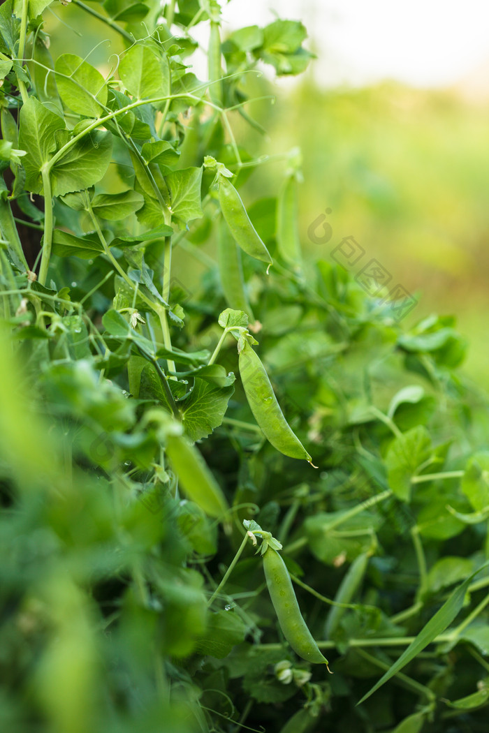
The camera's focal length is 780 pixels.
Going straight from the spot at pixel x=212, y=396 to the pea leaf near x=38, y=140 covers 17 cm.
Between the spot at pixel x=212, y=396 and the spot at pixel x=57, y=495, the one closer to the camera is the spot at pixel x=57, y=495.
The straight-line distance between the spot at pixel x=203, y=177 and the green pea pod near x=267, y=405 is 14 cm.
From the spot at pixel x=234, y=586 to the spot at pixel x=57, y=495 it is 21 cm.
The z-distance from the camera to the green pea pod near x=267, y=405 is 43 cm.
Relative to the camera, the pea leaf near x=38, y=140 sits at a depth of 42 cm.
Along the camera's viewing axis, the spot at pixel x=203, y=177 is 45 cm out.
